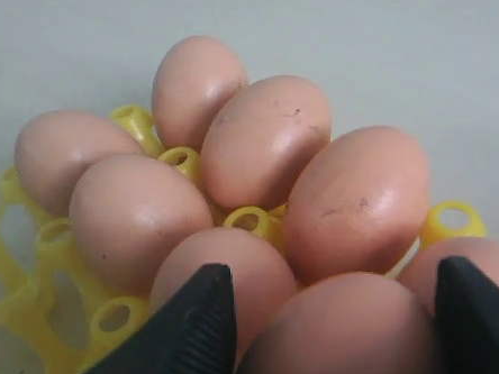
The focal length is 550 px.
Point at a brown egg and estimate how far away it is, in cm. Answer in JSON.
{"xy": [346, 365], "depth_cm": 9.1}
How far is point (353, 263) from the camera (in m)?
0.163
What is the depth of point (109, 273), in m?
0.173
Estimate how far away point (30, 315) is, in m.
0.194
